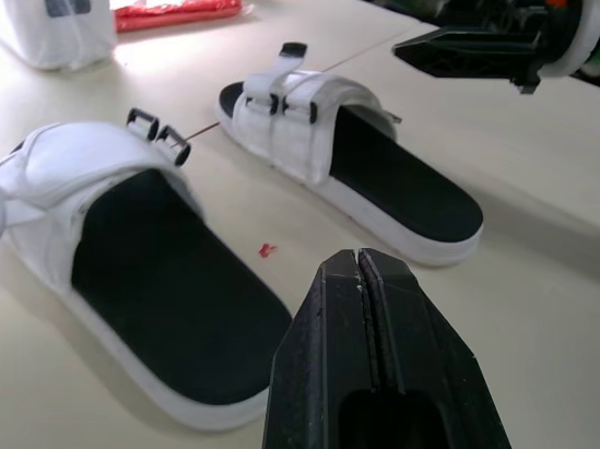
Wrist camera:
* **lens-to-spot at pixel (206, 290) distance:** 0.230 meters
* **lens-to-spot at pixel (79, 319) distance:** 0.227 meters
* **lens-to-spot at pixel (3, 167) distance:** 0.232 meters
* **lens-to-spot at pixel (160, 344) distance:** 0.202 meters
